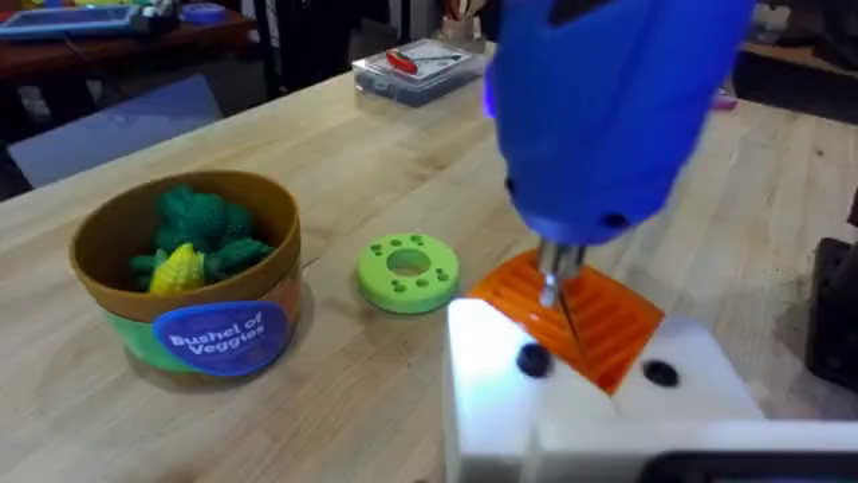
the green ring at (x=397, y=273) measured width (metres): 0.085
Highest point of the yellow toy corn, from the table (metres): 0.107
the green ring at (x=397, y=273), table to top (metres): 0.019
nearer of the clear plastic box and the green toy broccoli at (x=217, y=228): green toy broccoli
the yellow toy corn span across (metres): 0.029
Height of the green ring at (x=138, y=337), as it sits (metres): 0.072
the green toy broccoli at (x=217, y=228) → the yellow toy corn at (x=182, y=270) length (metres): 0.068
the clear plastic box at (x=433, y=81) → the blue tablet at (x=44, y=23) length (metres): 1.122
